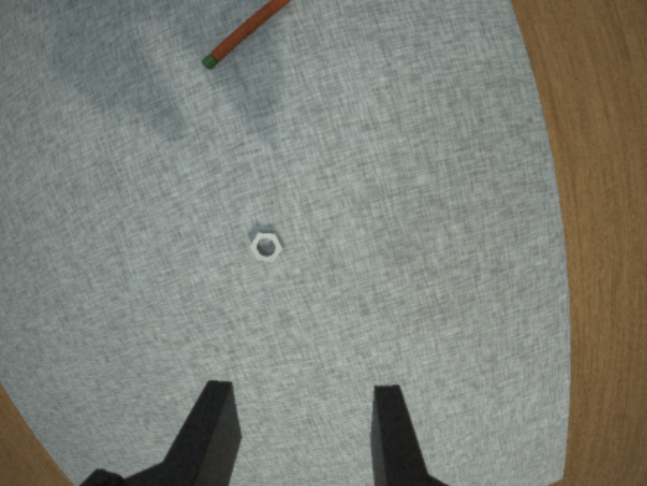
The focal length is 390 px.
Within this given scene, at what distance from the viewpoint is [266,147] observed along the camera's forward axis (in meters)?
0.248

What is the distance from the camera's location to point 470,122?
238mm

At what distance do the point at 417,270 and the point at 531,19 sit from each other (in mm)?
973

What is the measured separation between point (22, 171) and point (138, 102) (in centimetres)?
13.1

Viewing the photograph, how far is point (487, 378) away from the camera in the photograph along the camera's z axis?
0.290 metres

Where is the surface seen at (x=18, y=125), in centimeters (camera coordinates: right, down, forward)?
(-26.0, -9.9, 24.5)

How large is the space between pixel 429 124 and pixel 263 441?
0.296 meters

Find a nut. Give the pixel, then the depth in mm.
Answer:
[263, 253], 262 mm

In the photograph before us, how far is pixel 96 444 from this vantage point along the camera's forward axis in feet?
1.086

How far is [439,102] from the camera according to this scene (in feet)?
0.773

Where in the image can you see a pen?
[250, 27]

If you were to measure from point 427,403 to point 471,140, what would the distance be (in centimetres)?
21.3

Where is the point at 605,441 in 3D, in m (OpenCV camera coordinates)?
(1.216, 0.866, 1.199)

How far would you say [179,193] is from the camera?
0.845 feet

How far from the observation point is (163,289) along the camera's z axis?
27.7cm

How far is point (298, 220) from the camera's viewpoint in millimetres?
260
